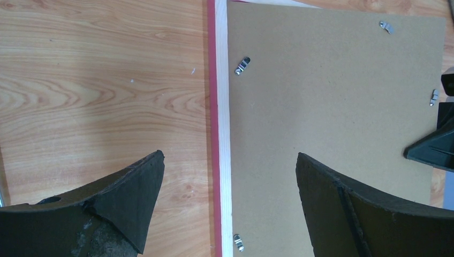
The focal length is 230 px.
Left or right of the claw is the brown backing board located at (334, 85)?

right

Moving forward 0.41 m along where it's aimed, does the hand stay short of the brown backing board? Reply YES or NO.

NO

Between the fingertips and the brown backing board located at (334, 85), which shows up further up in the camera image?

the brown backing board located at (334, 85)

